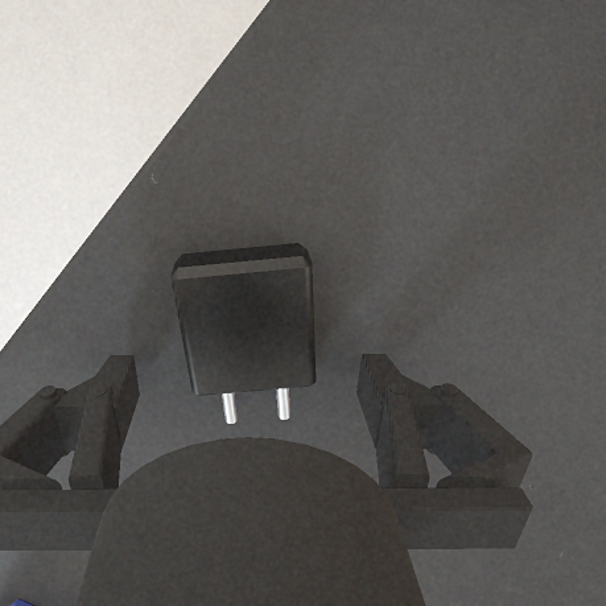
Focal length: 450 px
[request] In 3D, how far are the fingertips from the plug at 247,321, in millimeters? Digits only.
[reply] 29
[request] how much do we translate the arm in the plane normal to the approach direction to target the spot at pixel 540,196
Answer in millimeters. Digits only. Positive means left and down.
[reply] (-87, -61)
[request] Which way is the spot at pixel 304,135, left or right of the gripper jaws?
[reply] right
